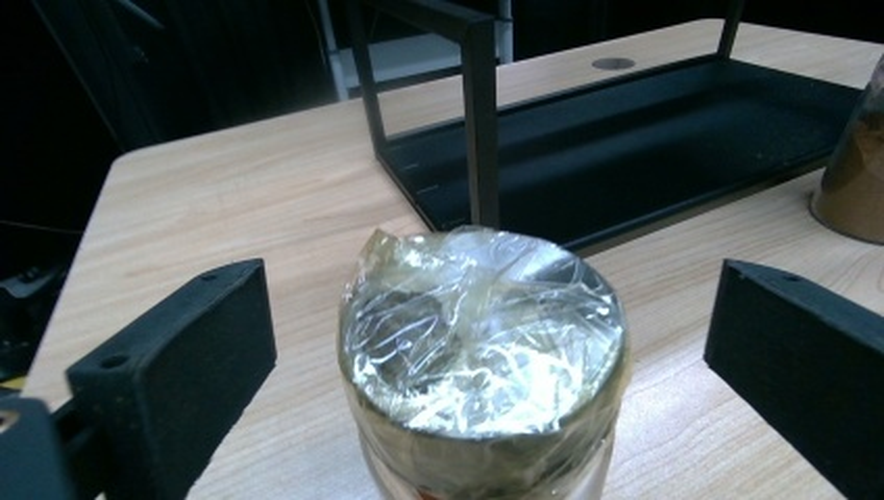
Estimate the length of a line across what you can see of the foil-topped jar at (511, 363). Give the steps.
Actual size ≈ 4.8 cm
Edges: (338, 363), (630, 363)
Apparent size = 630 − 338 = 292 px
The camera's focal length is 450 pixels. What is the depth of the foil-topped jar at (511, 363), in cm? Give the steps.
Distance = focal length × actual size / apparent size = 450 × 4.8 / 292 = 7.4 cm
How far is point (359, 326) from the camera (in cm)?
8.1
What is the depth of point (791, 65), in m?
0.404
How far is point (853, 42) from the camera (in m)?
0.443
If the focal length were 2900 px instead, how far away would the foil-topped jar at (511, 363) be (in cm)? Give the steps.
Distance = focal length × actual size / apparent size = 2900 × 4.8 / 292 = 47.7 cm
